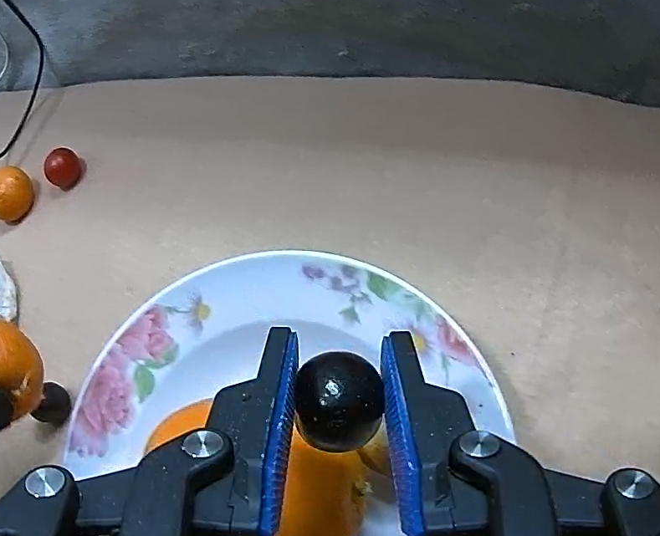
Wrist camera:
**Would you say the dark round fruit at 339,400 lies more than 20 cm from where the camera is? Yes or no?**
No.

